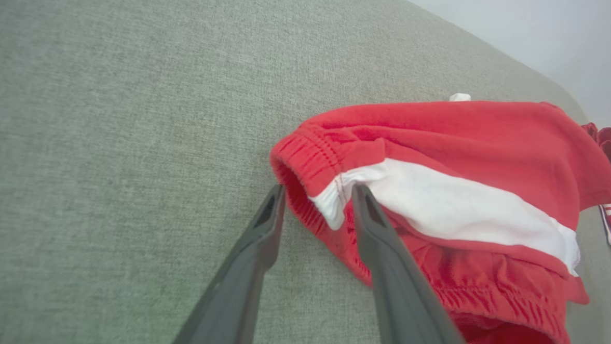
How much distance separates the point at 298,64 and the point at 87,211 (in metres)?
0.14

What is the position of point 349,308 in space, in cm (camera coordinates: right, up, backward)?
(2.4, -7.4, -13.2)

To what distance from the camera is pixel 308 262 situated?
0.13 metres

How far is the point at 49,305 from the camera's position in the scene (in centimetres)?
9.0

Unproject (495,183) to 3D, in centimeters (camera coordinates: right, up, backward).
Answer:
(12.9, -0.7, -16.3)

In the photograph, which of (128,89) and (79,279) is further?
(128,89)

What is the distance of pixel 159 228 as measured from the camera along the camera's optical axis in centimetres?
11.0

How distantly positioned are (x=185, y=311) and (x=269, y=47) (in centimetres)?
15.7

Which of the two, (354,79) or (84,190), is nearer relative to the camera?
(84,190)

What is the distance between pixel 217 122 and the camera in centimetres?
13.6

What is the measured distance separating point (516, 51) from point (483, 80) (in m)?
0.43

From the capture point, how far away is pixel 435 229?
13.2 cm

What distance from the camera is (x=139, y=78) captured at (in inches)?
5.09

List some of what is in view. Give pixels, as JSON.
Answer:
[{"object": "elastic waistband", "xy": [304, 153]}]

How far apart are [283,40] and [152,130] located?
0.345 feet

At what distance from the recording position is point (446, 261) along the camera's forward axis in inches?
5.63

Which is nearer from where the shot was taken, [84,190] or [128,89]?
[84,190]

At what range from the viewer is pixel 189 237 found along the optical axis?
4.46 inches
